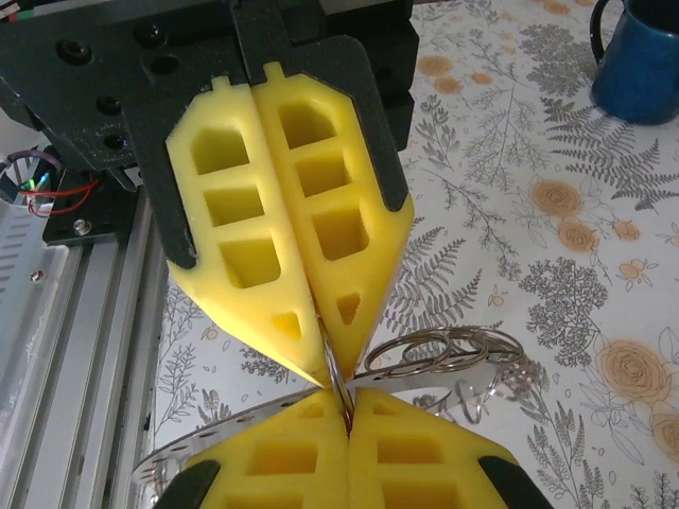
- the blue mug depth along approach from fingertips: 32.0cm.
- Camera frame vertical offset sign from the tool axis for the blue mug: Up.
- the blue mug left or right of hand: Right.
